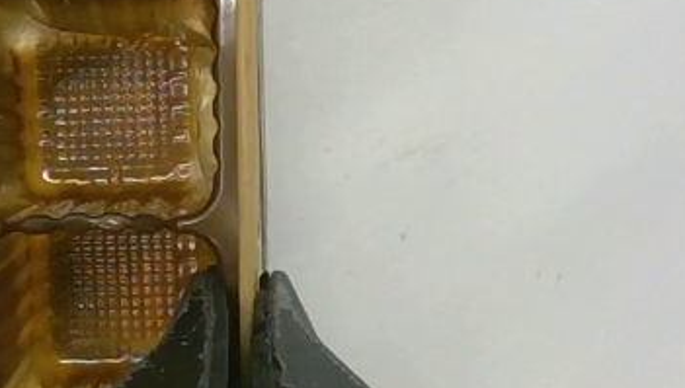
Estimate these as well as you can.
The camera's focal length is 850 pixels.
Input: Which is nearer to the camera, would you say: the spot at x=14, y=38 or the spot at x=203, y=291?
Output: the spot at x=203, y=291
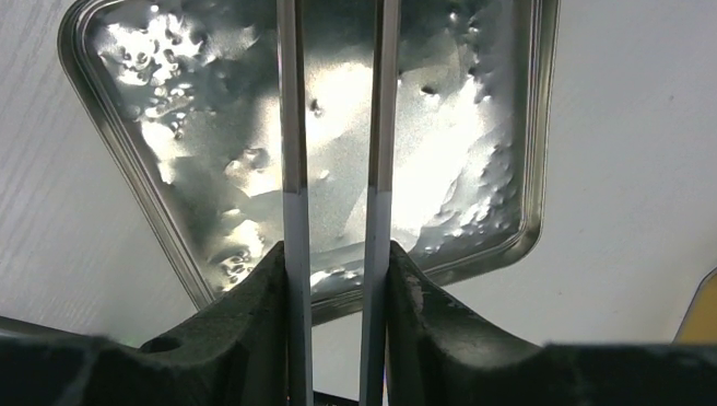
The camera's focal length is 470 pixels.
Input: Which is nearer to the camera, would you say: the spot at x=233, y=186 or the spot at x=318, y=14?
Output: the spot at x=318, y=14
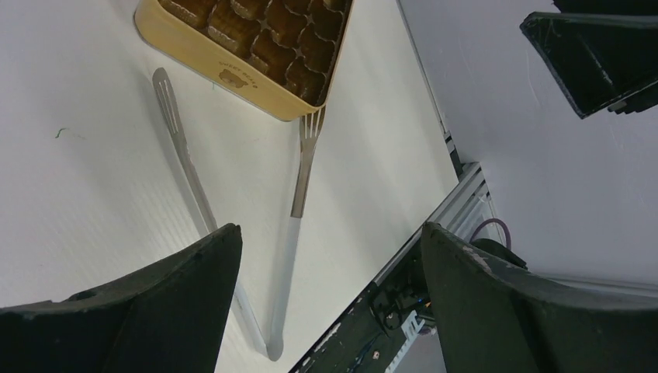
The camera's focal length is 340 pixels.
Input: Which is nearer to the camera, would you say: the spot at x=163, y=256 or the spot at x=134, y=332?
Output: the spot at x=134, y=332
